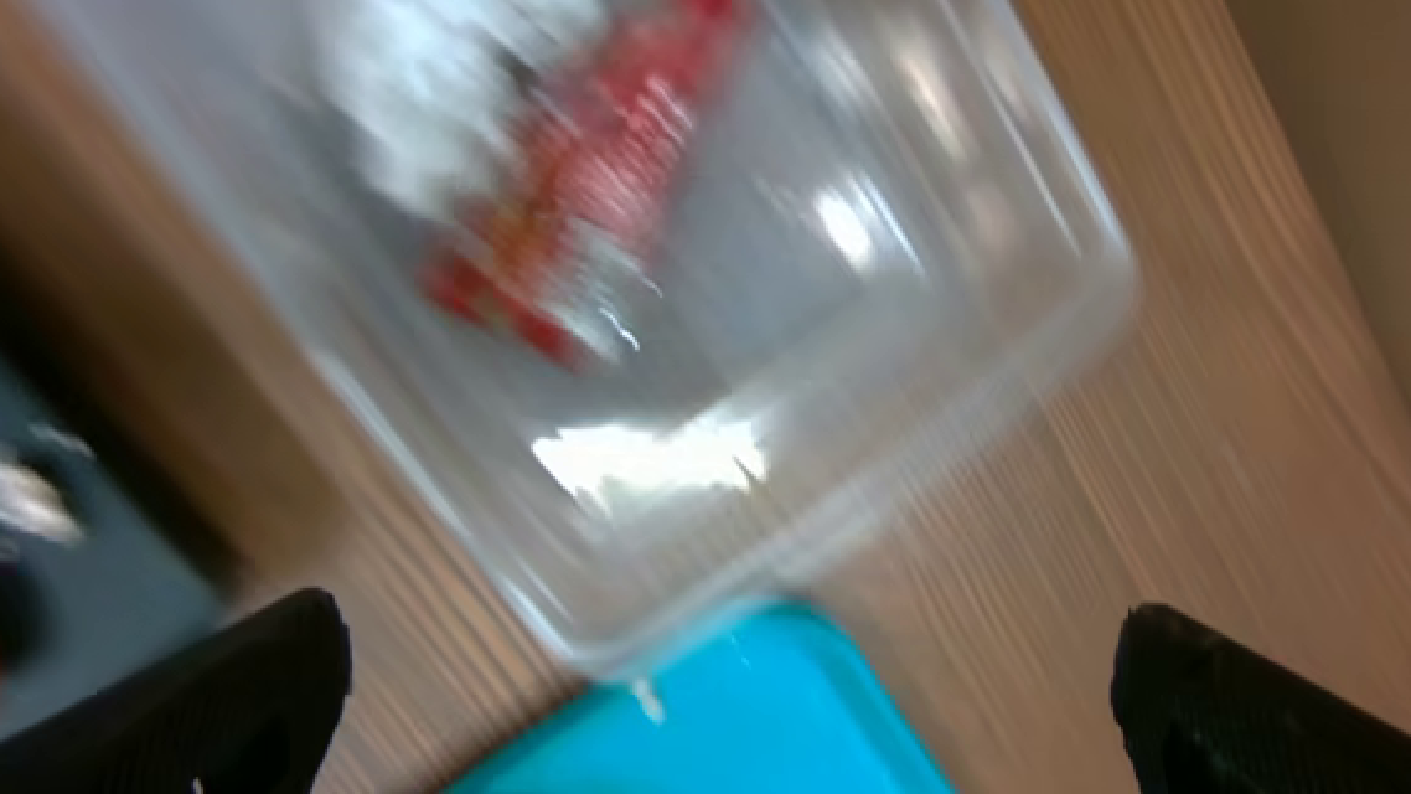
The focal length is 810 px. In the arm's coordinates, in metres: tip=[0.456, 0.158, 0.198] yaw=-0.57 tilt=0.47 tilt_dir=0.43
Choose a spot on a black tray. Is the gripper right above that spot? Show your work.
Black tray: pixel (132, 591)
Spot straight below the gripper: (584, 406)
Error right in the picture ≈ -0.145 m
Error up in the picture ≈ -0.057 m
Picture right, in the arm's axes = (cos(yaw), sin(yaw)) = (cos(-0.57), sin(-0.57)) = (0.842, -0.540)
Picture up, in the arm's axes = (-sin(yaw), cos(yaw)) = (0.540, 0.842)
Move = error right * picture right + error up * picture up = -0.145 * (0.842, -0.540) + (-0.057) * (0.540, 0.842) = (-0.153, 0.030) m
Goal = tip + move = (0.456, 0.158) + (-0.153, 0.030) = (0.303, 0.188) m
Distance to move = sqrt((-0.153)^2 + 0.030^2) = 0.156 m
Lined up (within 0.02 m)? 0.156 >= 0.02, so no
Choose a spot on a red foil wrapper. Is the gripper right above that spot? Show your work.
Red foil wrapper: pixel (598, 150)
Spot straight below the gripper: (584, 406)
Error right in the picture ≈ 0.002 m
Error up in the picture ≈ 0.086 m
Picture right, in the arm's axes = (cos(yaw), sin(yaw)) = (cos(-0.57), sin(-0.57)) = (0.842, -0.540)
Picture up, in the arm's axes = (-sin(yaw), cos(yaw)) = (0.540, 0.842)
Move = error right * picture right + error up * picture up = 0.002 * (0.842, -0.540) + 0.086 * (0.540, 0.842) = (0.048, 0.071) m
Goal = tip + move = (0.456, 0.158) + (0.048, 0.071) = (0.504, 0.229) m
Distance to move = sqrt(0.048^2 + 0.071^2) = 0.086 m
Lined up (within 0.02 m)? 0.086 >= 0.02, so no
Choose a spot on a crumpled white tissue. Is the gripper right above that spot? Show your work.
Crumpled white tissue: pixel (435, 26)
Spot straight below the gripper: (584, 406)
Error right in the picture ≈ -0.048 m
Error up in the picture ≈ 0.123 m
Picture right, in the arm's axes = (cos(yaw), sin(yaw)) = (cos(-0.57), sin(-0.57)) = (0.842, -0.540)
Picture up, in the arm's axes = (-sin(yaw), cos(yaw)) = (0.540, 0.842)
Move = error right * picture right + error up * picture up = -0.048 * (0.842, -0.540) + 0.123 * (0.540, 0.842) = (0.026, 0.129) m
Goal = tip + move = (0.456, 0.158) + (0.026, 0.129) = (0.482, 0.287) m
Distance to move = sqrt(0.026^2 + 0.129^2) = 0.132 m
Lined up (within 0.02 m)? 0.132 >= 0.02, so no
